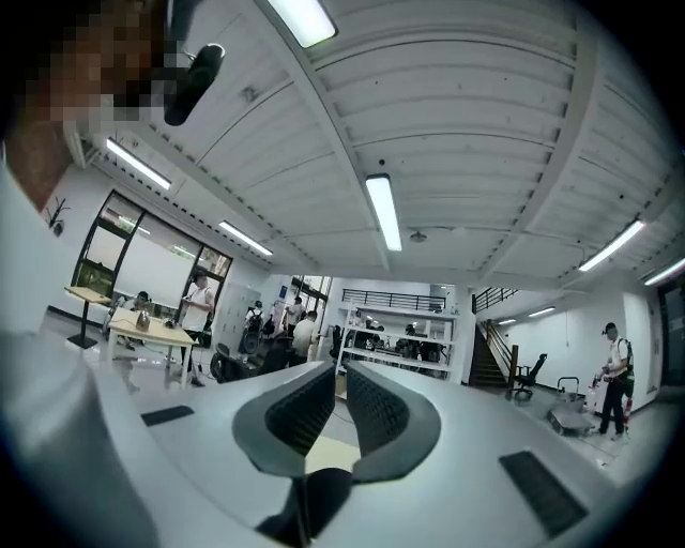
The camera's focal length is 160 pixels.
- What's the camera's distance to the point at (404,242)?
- 2.61 m
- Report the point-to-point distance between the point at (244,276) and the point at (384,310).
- 4.29 m
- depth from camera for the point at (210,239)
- 3.53 m
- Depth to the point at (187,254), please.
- 3.38 m
